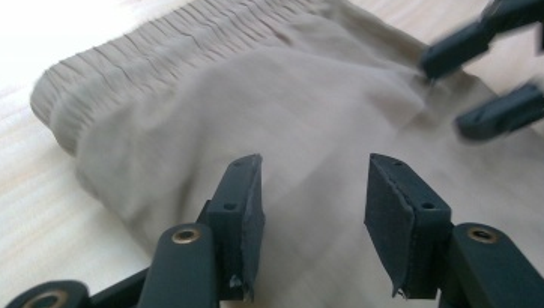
closer to camera: the gathered waistband located at (190, 32) or the spot at (415, 184)?
The spot at (415, 184) is closer.

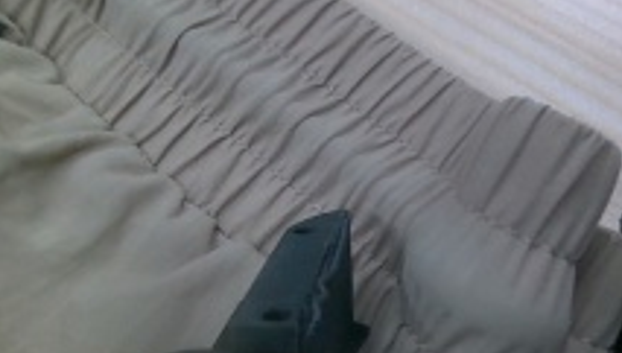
closer to camera: the gathered waistband located at (454, 170) or the spot at (293, 339)?
The spot at (293, 339) is closer.

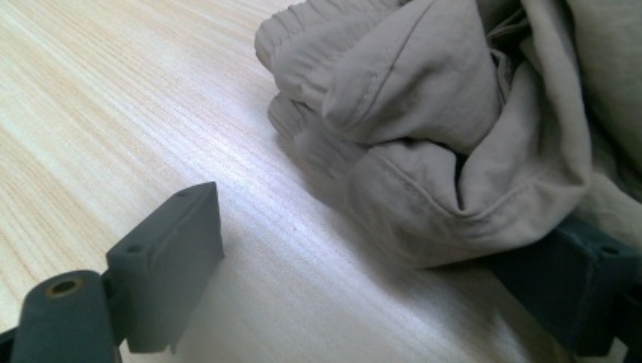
closer to camera: the beige cloth located at (455, 114) or the spot at (58, 124)?
The beige cloth located at (455, 114) is closer.

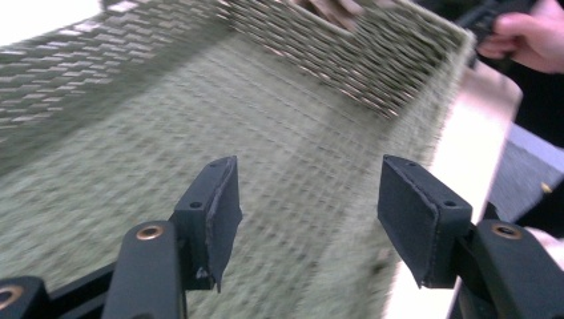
closer to camera: the basket floor located at (135, 133) or the spot at (303, 19)?
The basket floor located at (135, 133) is closer.

